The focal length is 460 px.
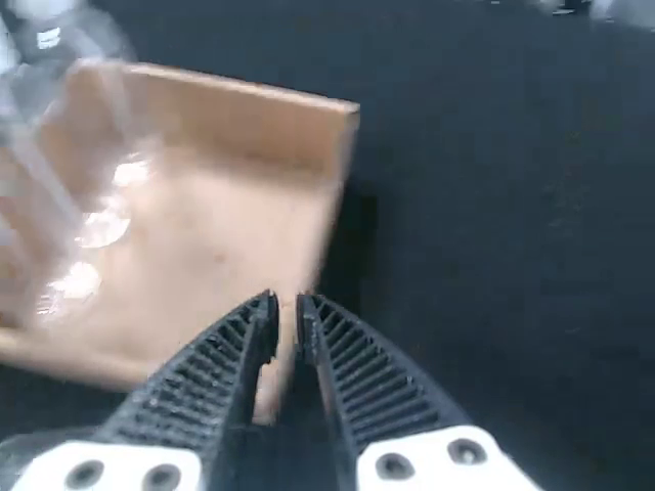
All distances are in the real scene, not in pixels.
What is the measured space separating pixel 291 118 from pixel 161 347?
0.431ft

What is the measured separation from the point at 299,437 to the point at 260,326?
0.353ft

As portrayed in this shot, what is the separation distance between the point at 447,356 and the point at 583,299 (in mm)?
78

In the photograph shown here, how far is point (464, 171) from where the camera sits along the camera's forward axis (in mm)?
274

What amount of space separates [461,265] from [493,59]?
0.161 meters

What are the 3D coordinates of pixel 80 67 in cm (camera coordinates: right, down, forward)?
(-11.1, -7.9, 21.4)

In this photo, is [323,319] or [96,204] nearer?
[323,319]

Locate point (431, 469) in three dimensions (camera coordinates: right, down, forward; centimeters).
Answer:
(1.8, 3.7, 7.5)

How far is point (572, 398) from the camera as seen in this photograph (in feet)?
0.698

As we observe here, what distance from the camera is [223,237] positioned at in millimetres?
248

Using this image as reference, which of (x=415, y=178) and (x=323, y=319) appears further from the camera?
(x=415, y=178)

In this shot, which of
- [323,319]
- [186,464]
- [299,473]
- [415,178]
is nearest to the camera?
[186,464]

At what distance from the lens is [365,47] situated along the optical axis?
1.063ft

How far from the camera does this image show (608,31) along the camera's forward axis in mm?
331

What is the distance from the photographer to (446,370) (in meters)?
0.218

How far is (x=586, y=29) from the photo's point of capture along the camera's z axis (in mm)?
333

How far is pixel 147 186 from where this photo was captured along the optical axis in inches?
10.40

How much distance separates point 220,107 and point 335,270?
10.6 centimetres

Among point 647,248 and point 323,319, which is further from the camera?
point 647,248

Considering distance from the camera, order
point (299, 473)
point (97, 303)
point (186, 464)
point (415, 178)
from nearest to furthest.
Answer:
point (186, 464) < point (299, 473) < point (97, 303) < point (415, 178)

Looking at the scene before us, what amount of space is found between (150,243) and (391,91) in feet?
0.583

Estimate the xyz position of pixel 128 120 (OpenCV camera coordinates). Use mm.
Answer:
(-106, -66, 256)

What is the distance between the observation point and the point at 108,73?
22.5 centimetres
